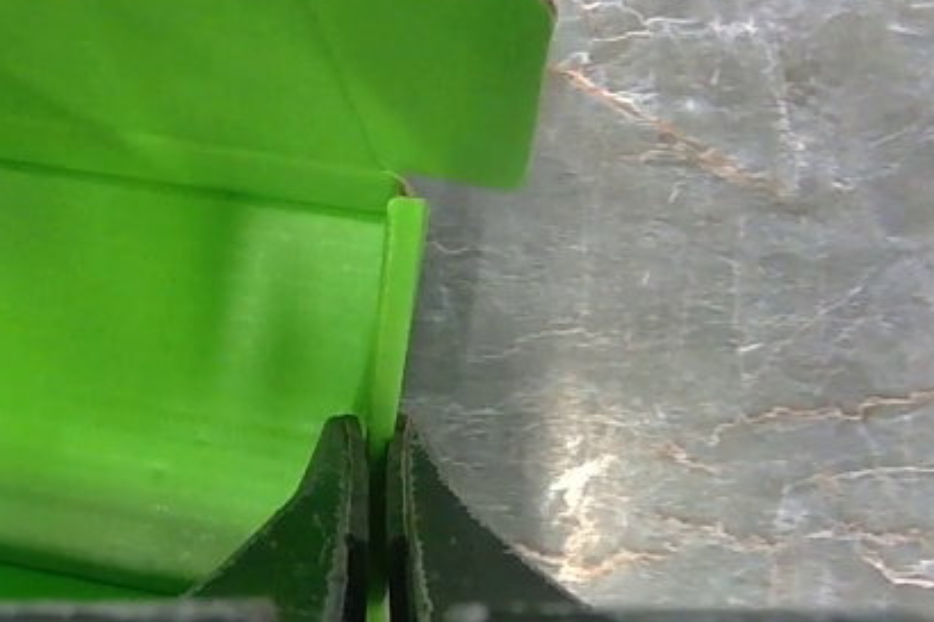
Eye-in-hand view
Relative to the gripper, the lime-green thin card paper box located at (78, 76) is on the left.
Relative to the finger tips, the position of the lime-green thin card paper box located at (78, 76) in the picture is higher.
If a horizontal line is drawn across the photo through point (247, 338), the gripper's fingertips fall below it.
